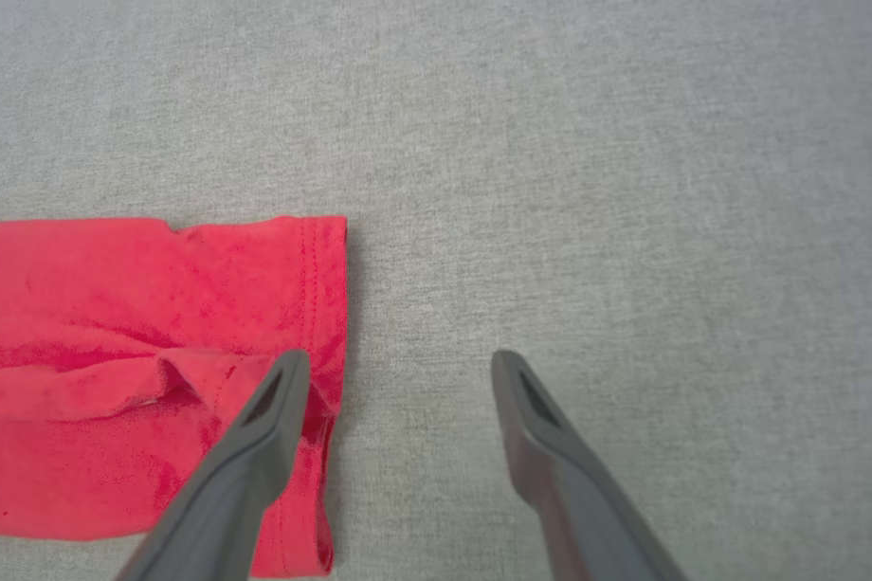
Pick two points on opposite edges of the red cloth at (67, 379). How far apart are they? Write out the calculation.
Real size ≈ 13.5 cm
Edges: (67, 221), (67, 538)
Size in pixels = 538 − 221 = 317 px
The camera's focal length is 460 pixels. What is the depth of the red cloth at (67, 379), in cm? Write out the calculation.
Distance = focal length × real size ÷ size in pixels = 460 × 13.5 ÷ 317 = 19.6 cm
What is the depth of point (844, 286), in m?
0.147
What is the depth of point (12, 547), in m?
0.198
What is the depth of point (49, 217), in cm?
22.1
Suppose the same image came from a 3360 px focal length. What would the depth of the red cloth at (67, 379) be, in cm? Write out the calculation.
Distance = focal length × real size ÷ size in pixels = 3360 × 13.5 ÷ 317 = 143.1 cm
